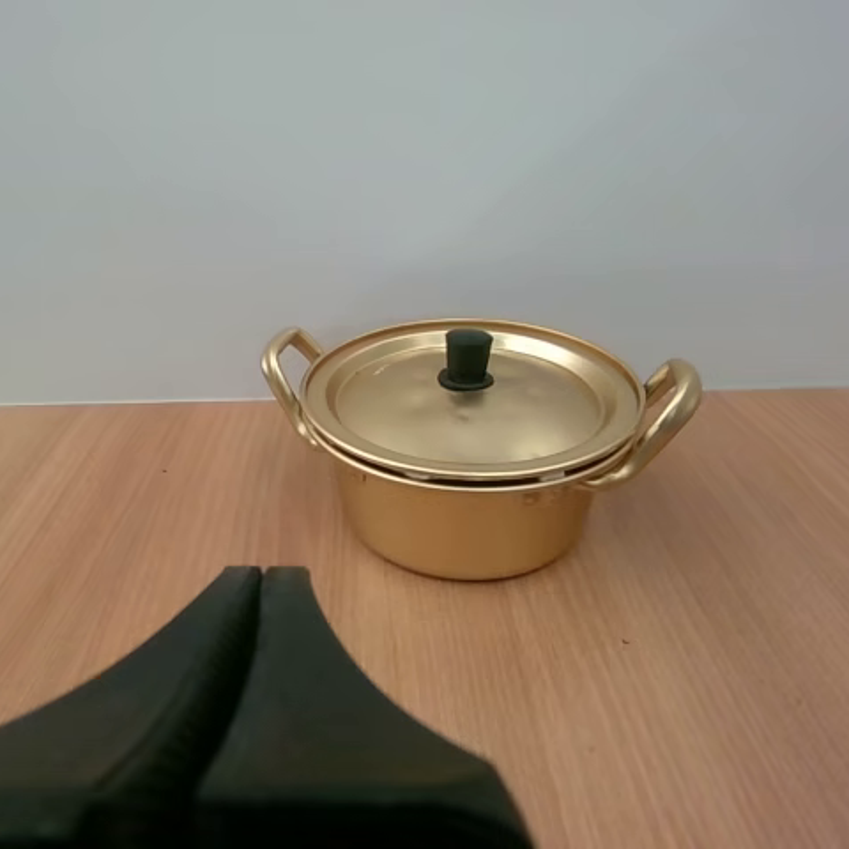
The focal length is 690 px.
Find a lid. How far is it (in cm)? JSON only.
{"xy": [427, 398], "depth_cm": 33.0}
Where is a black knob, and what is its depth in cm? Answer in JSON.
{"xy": [466, 345], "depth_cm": 32.5}
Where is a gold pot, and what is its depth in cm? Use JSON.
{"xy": [474, 434], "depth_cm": 30.4}
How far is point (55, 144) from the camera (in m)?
0.43
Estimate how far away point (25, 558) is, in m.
0.36
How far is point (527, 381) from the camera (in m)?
0.34
